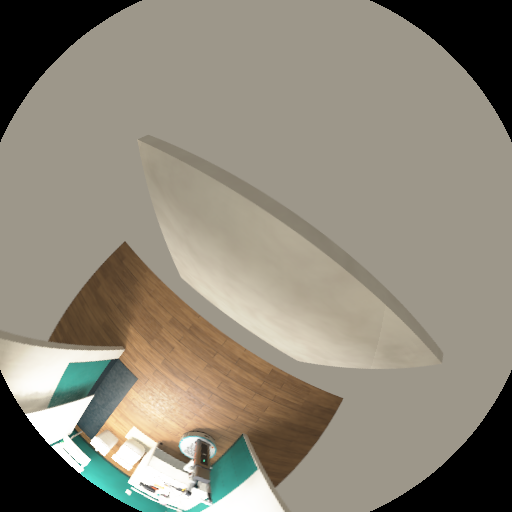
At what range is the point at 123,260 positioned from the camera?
2.759m

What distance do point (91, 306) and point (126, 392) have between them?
179.1 cm

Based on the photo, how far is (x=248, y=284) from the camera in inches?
50.38

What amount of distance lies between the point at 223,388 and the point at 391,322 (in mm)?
2787

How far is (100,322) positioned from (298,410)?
4170mm

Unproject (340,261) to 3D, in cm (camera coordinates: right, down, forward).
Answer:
(34.7, 2.3, 63.3)

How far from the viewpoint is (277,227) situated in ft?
2.240

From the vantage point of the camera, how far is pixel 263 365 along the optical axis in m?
2.579

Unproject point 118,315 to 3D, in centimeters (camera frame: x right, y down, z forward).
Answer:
(-256.1, 110.8, 227.3)

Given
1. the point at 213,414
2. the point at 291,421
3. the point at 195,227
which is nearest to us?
the point at 195,227

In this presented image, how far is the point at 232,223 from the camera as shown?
0.839 m

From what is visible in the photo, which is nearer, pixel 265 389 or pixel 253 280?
pixel 253 280

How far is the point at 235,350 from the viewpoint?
260.8cm

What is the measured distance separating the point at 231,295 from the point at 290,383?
7.489 ft

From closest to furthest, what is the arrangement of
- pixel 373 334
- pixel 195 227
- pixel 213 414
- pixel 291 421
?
pixel 373 334
pixel 195 227
pixel 213 414
pixel 291 421

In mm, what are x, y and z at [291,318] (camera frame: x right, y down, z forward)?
(291, 512, 1300)

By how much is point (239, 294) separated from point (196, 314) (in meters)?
1.601

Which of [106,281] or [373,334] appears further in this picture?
[106,281]

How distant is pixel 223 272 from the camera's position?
140.6cm

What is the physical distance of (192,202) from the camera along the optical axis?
35.83 inches

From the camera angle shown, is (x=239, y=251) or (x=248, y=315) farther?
(x=248, y=315)

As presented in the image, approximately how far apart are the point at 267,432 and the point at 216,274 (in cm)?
318.0

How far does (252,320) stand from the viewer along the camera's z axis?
208.6 cm
